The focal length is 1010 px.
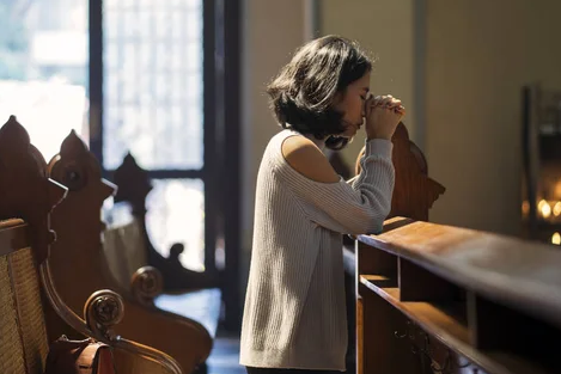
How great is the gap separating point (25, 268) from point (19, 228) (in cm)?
14

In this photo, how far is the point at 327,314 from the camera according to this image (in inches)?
97.6

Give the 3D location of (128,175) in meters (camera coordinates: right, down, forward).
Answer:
(-0.98, -0.08, 6.55)

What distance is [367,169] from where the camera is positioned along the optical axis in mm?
2650

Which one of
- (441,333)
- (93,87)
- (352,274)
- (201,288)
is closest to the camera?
(441,333)

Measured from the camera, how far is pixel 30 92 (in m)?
9.69

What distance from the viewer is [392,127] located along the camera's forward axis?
2.70m

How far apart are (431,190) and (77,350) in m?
1.15

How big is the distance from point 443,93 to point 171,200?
7.90 ft

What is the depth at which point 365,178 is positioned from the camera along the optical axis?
262 centimetres

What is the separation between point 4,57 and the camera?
10.0 metres

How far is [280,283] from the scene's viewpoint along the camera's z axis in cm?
249

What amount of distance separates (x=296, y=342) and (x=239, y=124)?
5.71 metres

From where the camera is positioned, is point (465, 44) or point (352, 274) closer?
point (352, 274)

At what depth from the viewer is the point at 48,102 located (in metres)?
9.42

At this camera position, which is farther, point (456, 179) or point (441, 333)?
point (456, 179)

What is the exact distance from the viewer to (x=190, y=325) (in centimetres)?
436

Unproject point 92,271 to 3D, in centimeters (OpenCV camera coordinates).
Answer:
(-76, 34, 410)

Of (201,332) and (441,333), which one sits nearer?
(441,333)

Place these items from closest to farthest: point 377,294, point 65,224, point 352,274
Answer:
point 377,294
point 65,224
point 352,274

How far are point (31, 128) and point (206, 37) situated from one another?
84.6 inches

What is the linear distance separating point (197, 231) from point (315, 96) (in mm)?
5882

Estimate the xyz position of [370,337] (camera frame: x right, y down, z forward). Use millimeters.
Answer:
(253, 424, 2842)
